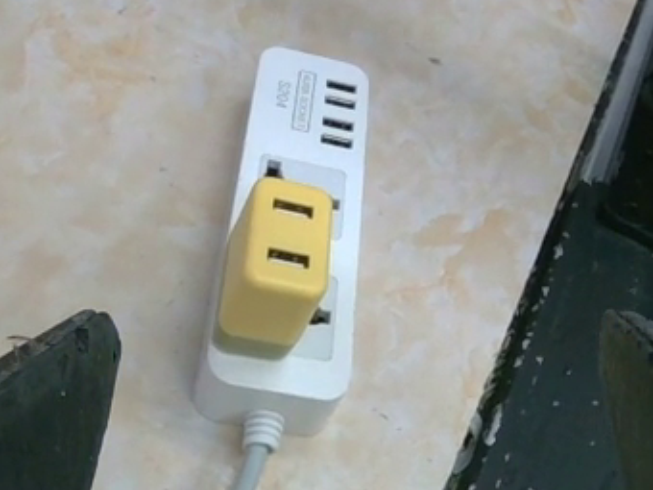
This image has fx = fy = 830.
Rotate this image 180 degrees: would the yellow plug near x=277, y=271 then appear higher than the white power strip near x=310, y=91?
Yes
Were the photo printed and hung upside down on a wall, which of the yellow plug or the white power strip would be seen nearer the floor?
The white power strip
